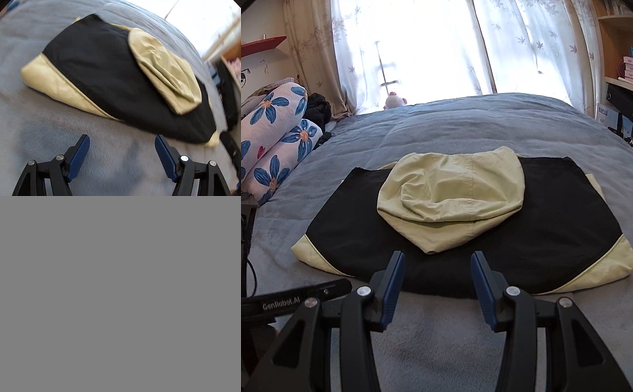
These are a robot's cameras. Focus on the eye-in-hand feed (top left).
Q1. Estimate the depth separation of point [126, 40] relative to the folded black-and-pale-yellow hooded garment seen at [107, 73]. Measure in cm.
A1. 7.5 centimetres more distance.

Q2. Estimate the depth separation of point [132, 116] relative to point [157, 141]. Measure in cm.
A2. 5.1 centimetres more distance.

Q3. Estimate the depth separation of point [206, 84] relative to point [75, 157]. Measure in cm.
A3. 45.3 centimetres more distance.

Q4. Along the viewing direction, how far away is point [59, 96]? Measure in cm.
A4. 12.6 centimetres.

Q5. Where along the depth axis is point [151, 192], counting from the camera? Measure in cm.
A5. The depth is 12.0 centimetres.

